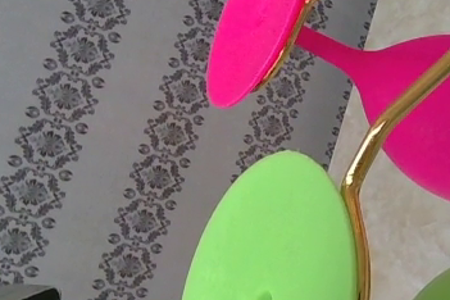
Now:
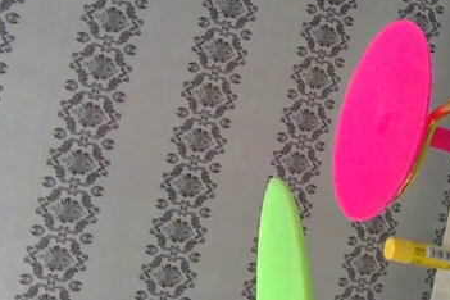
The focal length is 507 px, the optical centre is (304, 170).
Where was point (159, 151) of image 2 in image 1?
[18, 102]
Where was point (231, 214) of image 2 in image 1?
[95, 180]
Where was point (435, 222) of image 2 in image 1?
hidden
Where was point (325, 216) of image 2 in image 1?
[196, 192]
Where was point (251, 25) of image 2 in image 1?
out of view
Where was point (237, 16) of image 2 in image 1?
out of view
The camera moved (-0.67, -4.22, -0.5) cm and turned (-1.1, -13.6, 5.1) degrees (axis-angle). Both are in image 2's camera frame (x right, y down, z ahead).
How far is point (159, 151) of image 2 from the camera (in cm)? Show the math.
Same point in image 1: (18, 102)
Lens distortion: small
With the camera's turn undone = (18, 102) rotated by (1.1, 13.6, -5.1) degrees = (155, 117)
Disparity in y = 117 − 151 = -34 px
Pixels from centre = 117 − 170 = -53 px
Depth = (focal length × move down − pixels from centre × move ahead) ÷ disparity = (507 × (-4.22) − (-53) × (-0.5)) ÷ (-34) = (-2139.54 − 26.5) ÷ (-34) = -2166.04 ÷ (-34) = 63.7 cm
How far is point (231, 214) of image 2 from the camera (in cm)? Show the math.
Same point in image 1: (95, 180)
Lens distortion: small
With the camera's turn undone = (95, 180) rotated by (1.1, 13.6, -5.1) degrees = (227, 182)
Disparity in y = 182 − 214 = -32 px
Pixels from centre = 182 − 170 = 12 px
Depth = (focal length × move down − pixels from centre × move ahead) ÷ disparity = (507 × (-4.22) − 12 × (-0.5)) ÷ (-32) = (-2139.54 − (-6)) ÷ (-32) = -2133.54 ÷ (-32) = 66.7 cm
